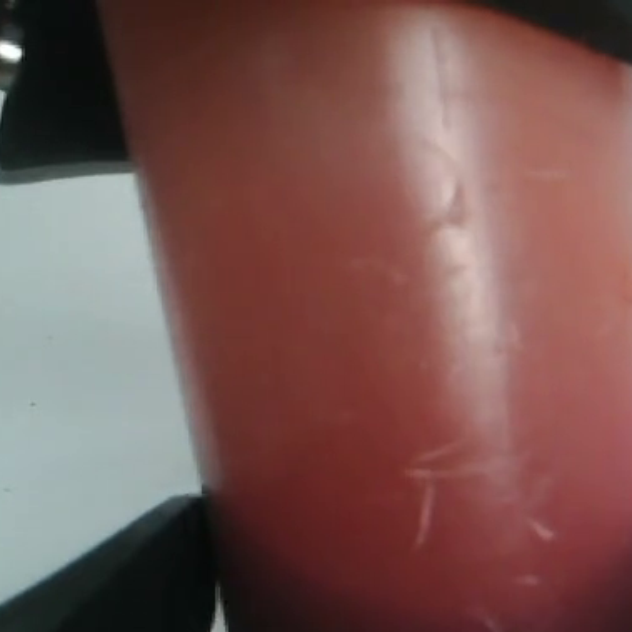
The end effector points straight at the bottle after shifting 3 millimeters to the left and 42 millimeters up.
